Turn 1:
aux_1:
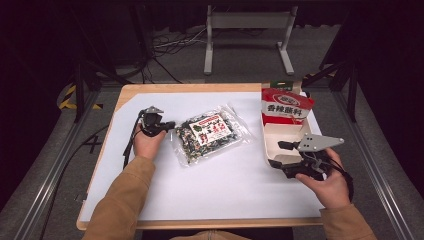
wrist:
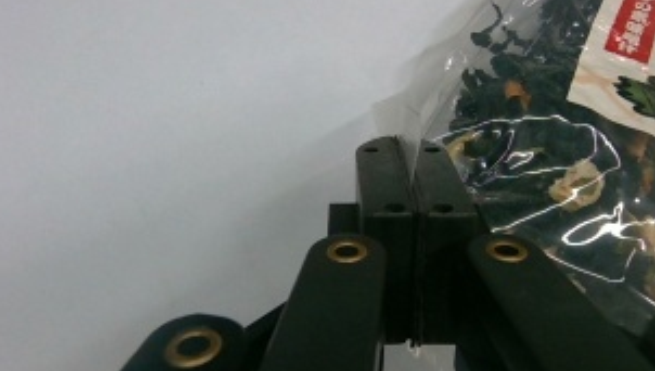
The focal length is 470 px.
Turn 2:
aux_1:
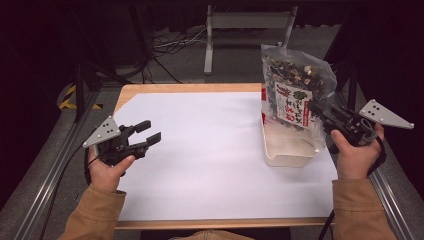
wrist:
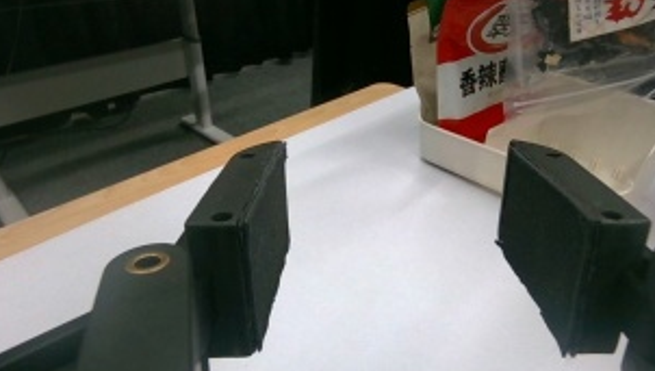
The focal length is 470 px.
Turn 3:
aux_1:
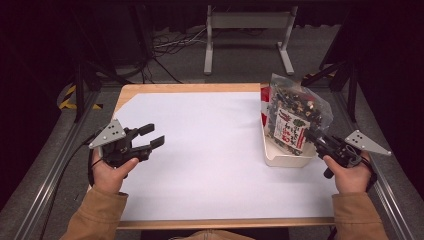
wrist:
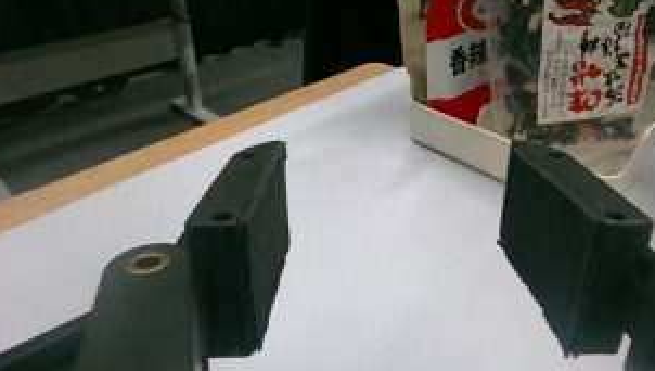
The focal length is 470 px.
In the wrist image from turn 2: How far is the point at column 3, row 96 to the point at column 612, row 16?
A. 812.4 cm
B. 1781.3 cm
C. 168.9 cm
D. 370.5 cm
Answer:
C
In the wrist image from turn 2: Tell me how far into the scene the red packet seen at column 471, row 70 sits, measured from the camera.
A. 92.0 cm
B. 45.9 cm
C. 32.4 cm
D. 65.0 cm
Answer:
B
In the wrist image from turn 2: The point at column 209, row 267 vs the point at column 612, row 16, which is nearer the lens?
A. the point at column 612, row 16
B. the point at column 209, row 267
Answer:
B
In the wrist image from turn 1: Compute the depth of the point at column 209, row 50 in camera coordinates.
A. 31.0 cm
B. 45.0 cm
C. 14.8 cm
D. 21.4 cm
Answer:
C
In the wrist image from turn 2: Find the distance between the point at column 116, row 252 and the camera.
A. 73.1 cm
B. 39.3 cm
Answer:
B
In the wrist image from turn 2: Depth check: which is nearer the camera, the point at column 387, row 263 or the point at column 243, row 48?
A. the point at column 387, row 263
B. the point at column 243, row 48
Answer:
A
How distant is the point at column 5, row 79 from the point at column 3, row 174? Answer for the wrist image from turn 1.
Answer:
3.1 cm
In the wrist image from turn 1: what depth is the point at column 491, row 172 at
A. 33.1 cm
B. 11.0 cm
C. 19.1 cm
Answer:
B
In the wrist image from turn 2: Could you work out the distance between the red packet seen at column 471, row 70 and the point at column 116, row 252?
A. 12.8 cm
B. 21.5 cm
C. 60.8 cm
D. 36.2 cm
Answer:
D
